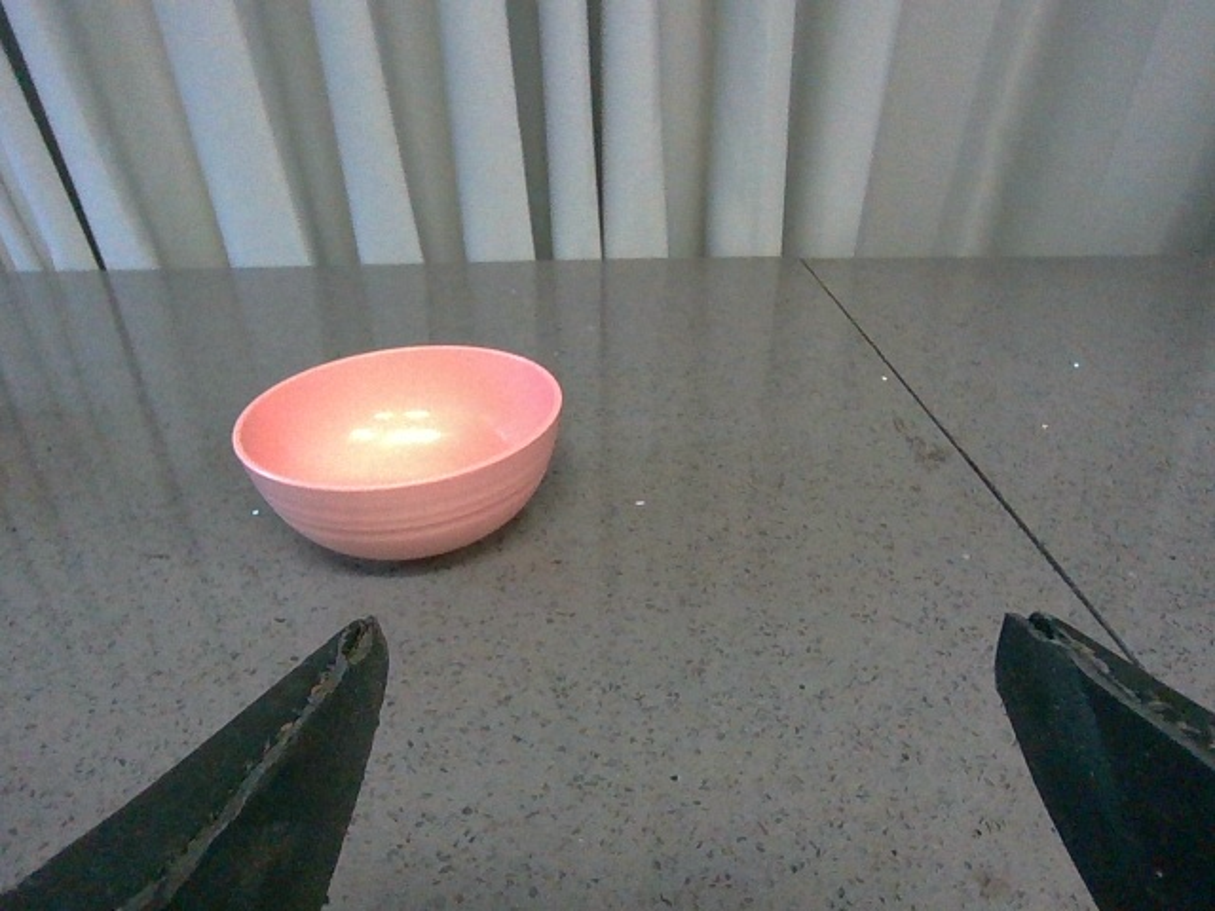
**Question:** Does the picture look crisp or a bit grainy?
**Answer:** It looks a bit grainy and soft, especially around the curtains.

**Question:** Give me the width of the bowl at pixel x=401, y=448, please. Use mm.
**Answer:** 116

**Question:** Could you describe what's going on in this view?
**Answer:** A pink bowl sits tilted on a speckled grey surface, with pale pleated curtains hanging behind it. Two dark gripper fingers reach in from the lower left and lower right corners. Nothing is being held between them.

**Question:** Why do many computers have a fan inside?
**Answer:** The fan moves air over the hot parts to keep them from overheating.

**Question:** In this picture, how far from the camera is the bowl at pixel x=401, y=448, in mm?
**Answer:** 386

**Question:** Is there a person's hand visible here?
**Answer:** No, there isn't.

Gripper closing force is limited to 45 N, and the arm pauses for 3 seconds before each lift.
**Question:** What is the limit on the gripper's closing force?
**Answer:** The gripper's closing force is limited to 45 N.

